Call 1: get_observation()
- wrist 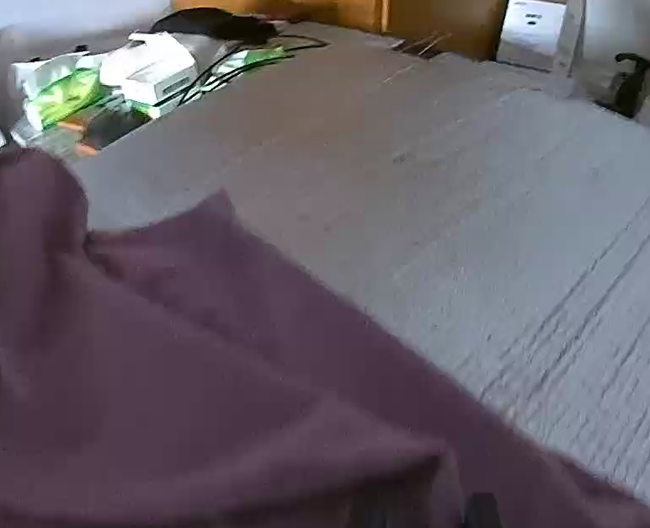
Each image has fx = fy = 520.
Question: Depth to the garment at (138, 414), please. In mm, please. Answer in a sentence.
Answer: The camera's distance to the garment at (138, 414) comes out to 173mm.

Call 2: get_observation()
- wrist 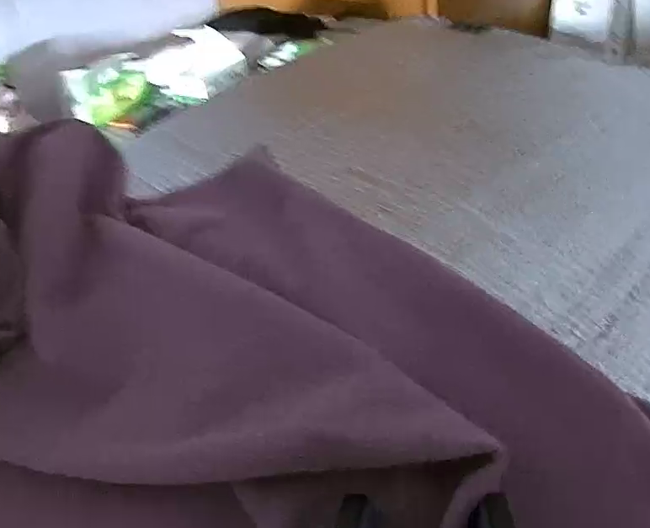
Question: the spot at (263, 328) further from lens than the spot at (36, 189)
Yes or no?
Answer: No.

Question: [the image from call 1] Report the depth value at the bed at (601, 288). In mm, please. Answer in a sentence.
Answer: Looking through the camera, the bed at (601, 288) is about 231mm away.

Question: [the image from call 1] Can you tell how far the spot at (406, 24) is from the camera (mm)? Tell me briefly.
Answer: The spot at (406, 24) lies at roughly 968mm from the camera.

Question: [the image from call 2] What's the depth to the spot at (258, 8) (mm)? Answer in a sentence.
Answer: The range from the camera to the spot at (258, 8) is 874mm.

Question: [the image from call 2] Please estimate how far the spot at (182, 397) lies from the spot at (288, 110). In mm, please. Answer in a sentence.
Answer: Measured point to point, the spot at (182, 397) and the spot at (288, 110) are 251mm apart.

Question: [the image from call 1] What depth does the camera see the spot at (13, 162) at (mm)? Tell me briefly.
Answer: The camera is separated from the spot at (13, 162) by 250mm.

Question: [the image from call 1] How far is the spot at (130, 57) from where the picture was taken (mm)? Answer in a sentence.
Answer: The range from the camera to the spot at (130, 57) is 758mm.

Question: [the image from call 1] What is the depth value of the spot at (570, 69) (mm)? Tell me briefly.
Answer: The camera is separated from the spot at (570, 69) by 1129mm.

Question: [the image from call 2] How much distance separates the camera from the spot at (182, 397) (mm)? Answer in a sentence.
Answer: The range from the camera to the spot at (182, 397) is 155mm.

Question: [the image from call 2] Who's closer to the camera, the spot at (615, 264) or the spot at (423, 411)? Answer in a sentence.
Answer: The nearer to the camera, of the spot at (615, 264) and the spot at (423, 411), is the spot at (423, 411).

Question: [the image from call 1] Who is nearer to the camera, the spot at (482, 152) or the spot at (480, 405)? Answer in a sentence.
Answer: Checking the spot at (482, 152) against the spot at (480, 405), the one with less depth is the spot at (480, 405).

